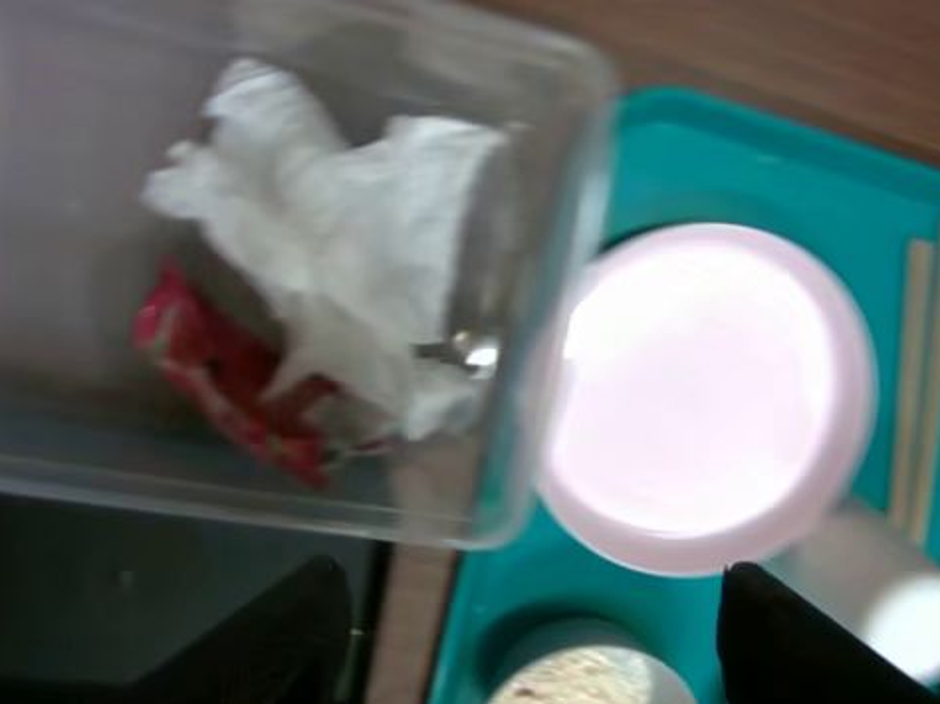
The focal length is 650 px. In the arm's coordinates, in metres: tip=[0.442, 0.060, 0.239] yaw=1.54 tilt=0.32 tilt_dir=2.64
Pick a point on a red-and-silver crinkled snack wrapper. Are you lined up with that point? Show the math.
Red-and-silver crinkled snack wrapper: pixel (215, 359)
Spot straight below the gripper: (467, 351)
Offset right in the image ≈ -0.105 m
Offset up in the image ≈ 0.003 m
Image right, in the arm's axes = (cos(yaw), sin(yaw)) = (cos(1.54), sin(1.54)) = (0.031, 1.000)
Image up, in the arm's axes = (-sin(yaw), cos(yaw)) = (-1.000, 0.031)
Move = offset right * image right + offset up * image up = -0.105 * (0.031, 1.000) + 0.003 * (-1.000, 0.031) = (-0.006, -0.105) m
New position = tip + move = (0.442, 0.060) + (-0.006, -0.105) = (0.436, -0.045) m
Length of the move = sqrt((-0.006)^2 + (-0.105)^2) = 0.105 m
Lined up (within 0.02 m)? 0.105 >= 0.02, so no
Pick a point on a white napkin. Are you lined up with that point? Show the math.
White napkin: pixel (330, 219)
Spot straight below the gripper: (467, 351)
Offset right in the image ≈ -0.058 m
Offset up in the image ≈ 0.060 m
Image right, in the arm's axes = (cos(yaw), sin(yaw)) = (cos(1.54), sin(1.54)) = (0.031, 1.000)
Image up, in the arm's axes = (-sin(yaw), cos(yaw)) = (-1.000, 0.031)
Move = offset right * image right + offset up * image up = -0.058 * (0.031, 1.000) + 0.060 * (-1.000, 0.031) = (-0.062, -0.056) m
New position = tip + move = (0.442, 0.060) + (-0.062, -0.056) = (0.380, 0.004) m
Length of the move = sqrt((-0.062)^2 + (-0.056)^2) = 0.084 m
Lined up (within 0.02 m)? 0.084 >= 0.02, so no
